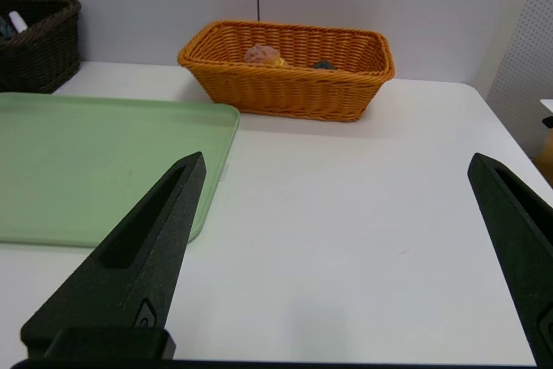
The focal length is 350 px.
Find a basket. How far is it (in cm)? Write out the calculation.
Position in the image: (295, 90)
Edge pixels: (178, 62), (390, 79)
Size in the image = √((390 − 178)² + (79 − 62)²) = 213 px
True size ≈ 27.2 cm
Distance = focal length × true size ÷ size in the image = 350 × 27.2 ÷ 213 = 44.7 cm
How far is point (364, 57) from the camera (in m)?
0.580
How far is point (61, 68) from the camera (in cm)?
55.9
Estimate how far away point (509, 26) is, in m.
0.587
